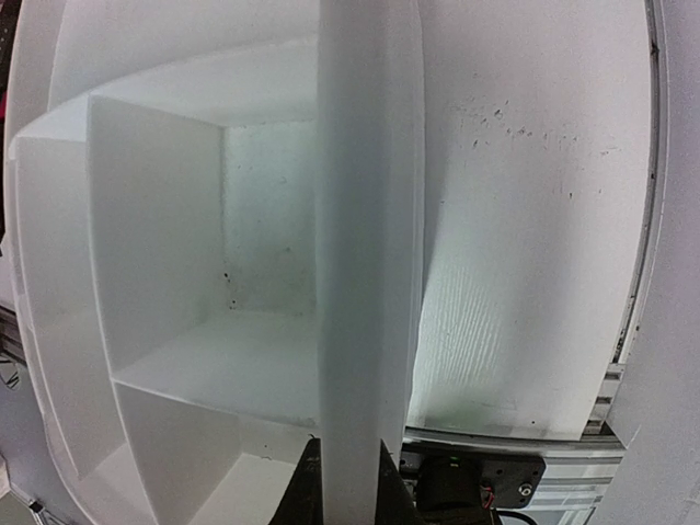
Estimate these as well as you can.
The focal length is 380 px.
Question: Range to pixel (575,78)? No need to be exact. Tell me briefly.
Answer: Around 260 millimetres.

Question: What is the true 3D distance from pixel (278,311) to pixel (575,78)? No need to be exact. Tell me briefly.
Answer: Straight line: 340 millimetres.

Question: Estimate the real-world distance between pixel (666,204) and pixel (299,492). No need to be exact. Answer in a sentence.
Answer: I'd say 388 millimetres.

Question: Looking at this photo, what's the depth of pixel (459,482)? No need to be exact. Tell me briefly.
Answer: Approximately 285 millimetres.

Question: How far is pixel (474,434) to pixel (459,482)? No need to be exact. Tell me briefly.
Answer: 62 millimetres

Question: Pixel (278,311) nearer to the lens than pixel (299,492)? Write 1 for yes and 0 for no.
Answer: 0

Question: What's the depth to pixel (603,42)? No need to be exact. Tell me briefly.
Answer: Somewhere near 247 millimetres.

